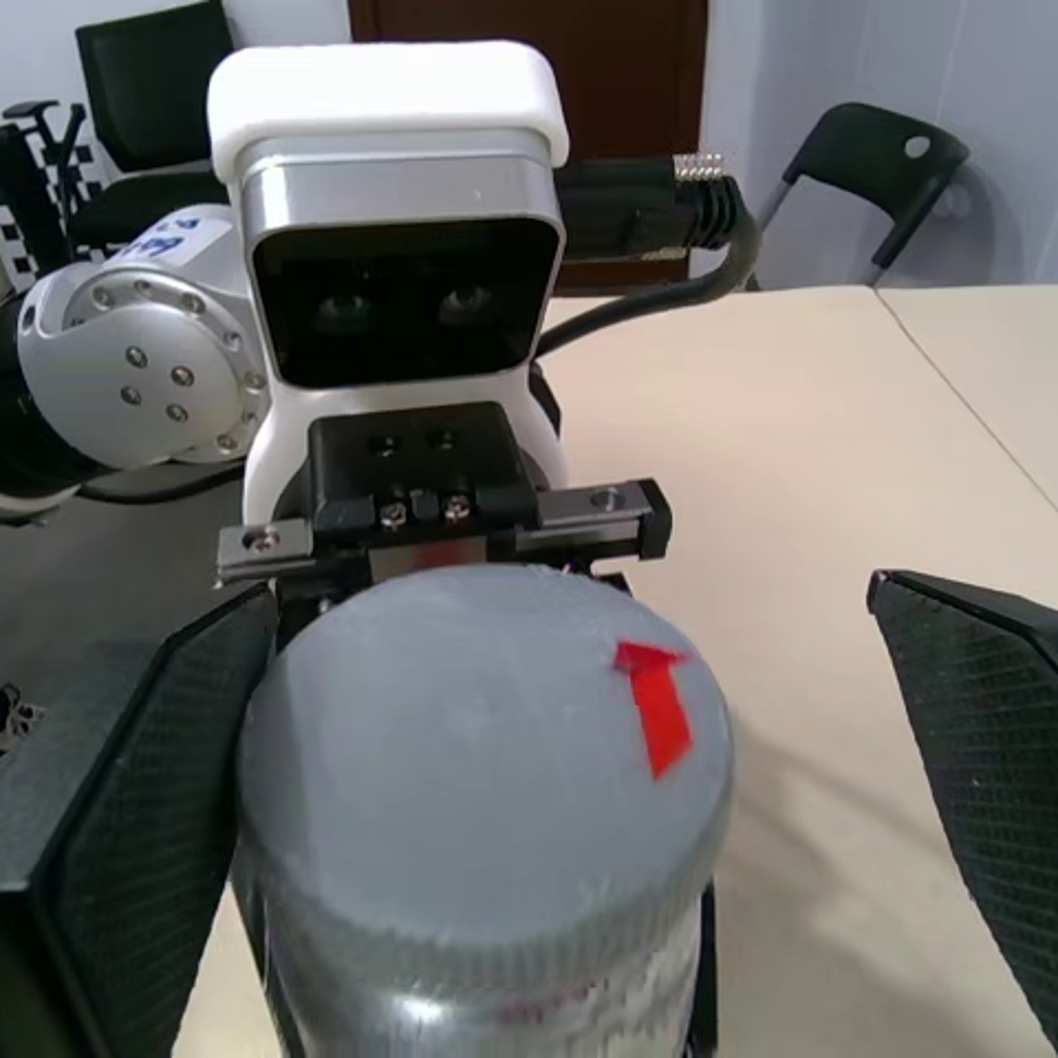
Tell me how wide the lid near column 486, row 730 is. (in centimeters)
I'd say 5 centimeters.
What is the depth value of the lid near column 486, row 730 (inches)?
Looks like 3 inches.
